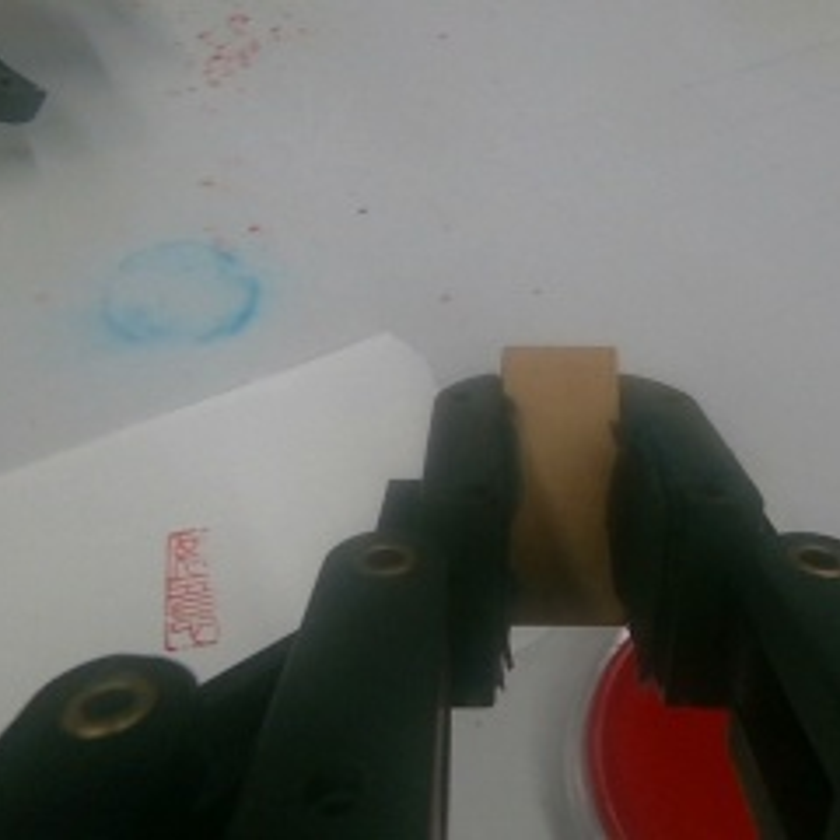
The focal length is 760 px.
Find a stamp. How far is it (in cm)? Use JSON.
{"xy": [561, 474], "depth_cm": 10.1}
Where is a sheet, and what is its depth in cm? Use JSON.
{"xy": [103, 579], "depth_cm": 19.3}
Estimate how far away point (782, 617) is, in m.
0.066
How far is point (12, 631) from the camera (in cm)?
18.4
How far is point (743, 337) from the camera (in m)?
0.264
